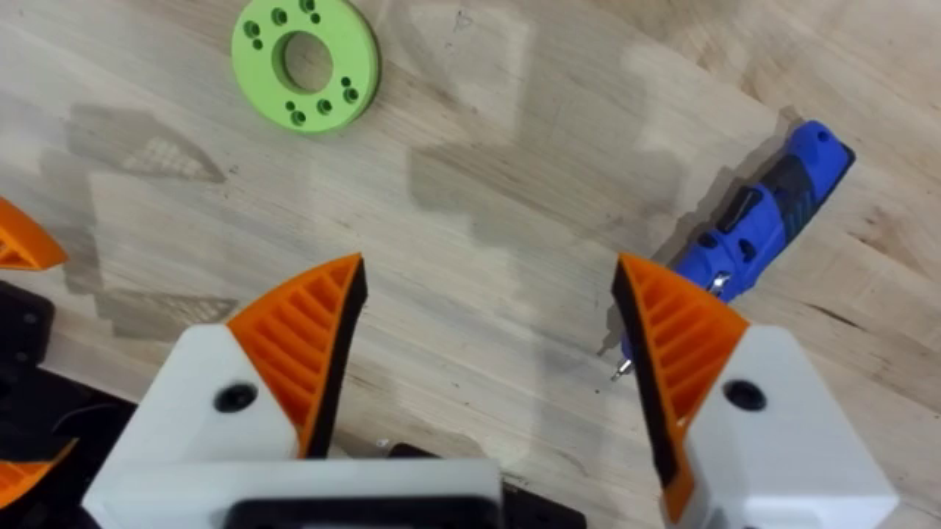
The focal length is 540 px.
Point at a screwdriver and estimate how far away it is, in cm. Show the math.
Pixel: (750, 221)
Opposite edges: (739, 188), (795, 238)
Apparent span = sqrt((795 - 739)**2 + (238 - 188)**2) = 75 px
Real span ~ 5.0 cm
Distance from the camera = focal length * real span / apparent span = 540 * 5.0 / 75 = 36.0 cm
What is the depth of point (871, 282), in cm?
41.6
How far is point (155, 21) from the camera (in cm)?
34.6
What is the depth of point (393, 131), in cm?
37.3
